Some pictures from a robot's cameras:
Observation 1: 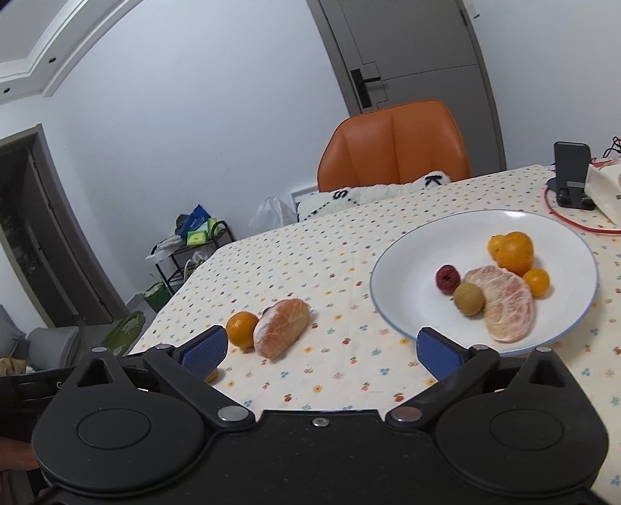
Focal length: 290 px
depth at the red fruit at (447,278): 25 centimeters
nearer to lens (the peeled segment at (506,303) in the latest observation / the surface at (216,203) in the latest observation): The peeled segment at (506,303) in the latest observation
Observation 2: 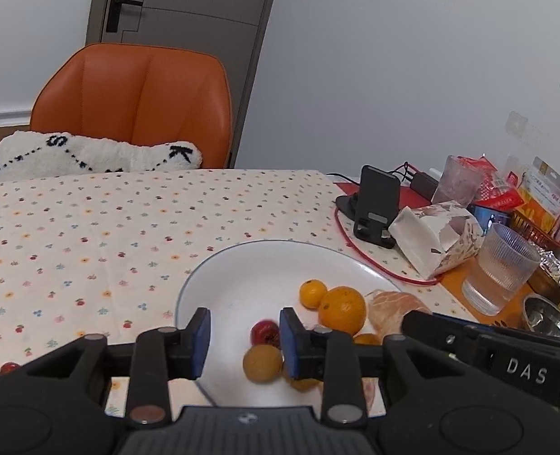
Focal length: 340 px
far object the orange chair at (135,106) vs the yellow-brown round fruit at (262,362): The orange chair
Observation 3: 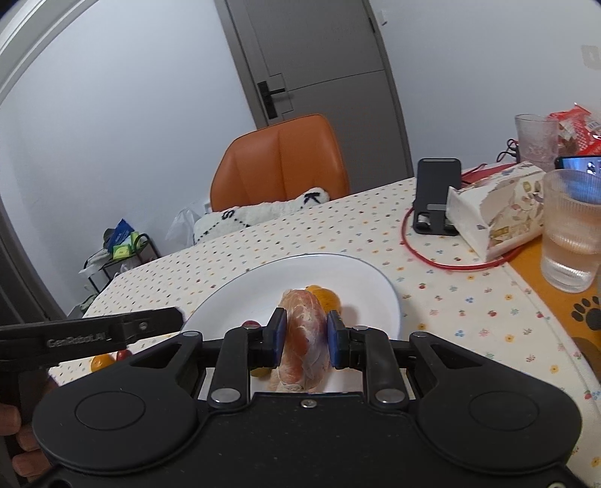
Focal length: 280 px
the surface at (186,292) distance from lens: 40 centimeters
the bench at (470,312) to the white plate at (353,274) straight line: 12 centimeters
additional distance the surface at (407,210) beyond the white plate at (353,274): 15 centimeters
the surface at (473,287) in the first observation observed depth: 21 centimeters
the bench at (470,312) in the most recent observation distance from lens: 22 centimeters
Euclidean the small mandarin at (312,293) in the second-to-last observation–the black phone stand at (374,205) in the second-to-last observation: 22 centimeters
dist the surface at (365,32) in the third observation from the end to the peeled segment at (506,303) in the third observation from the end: 172 centimeters
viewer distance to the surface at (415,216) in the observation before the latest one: 41 centimeters
